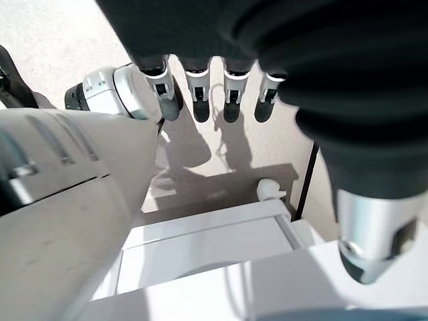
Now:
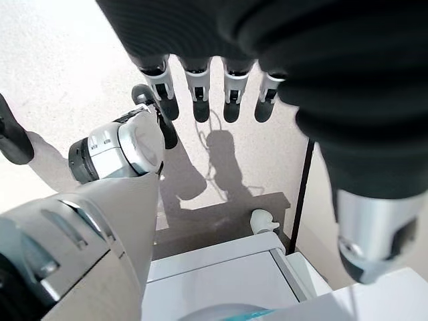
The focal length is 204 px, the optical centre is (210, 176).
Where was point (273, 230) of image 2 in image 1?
[280, 198]
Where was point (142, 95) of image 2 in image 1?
hidden
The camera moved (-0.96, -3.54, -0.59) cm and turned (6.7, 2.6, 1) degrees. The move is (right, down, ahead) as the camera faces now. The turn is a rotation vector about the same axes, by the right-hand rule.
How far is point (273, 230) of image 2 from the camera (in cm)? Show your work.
Same point in image 1: (280, 198)
Lens distortion: small
Without the rotation = (280, 198) rotated by (-6.7, -2.6, -1) degrees = (272, 221)
Parallax in y = 221 − 230 = -9 px, too small to triangulate
Estimated depth ≈ 80.4 cm
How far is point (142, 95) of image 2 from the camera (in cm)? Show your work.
Same point in image 1: hidden, so can't triangulate
Estimated depth ≈ 53.1 cm
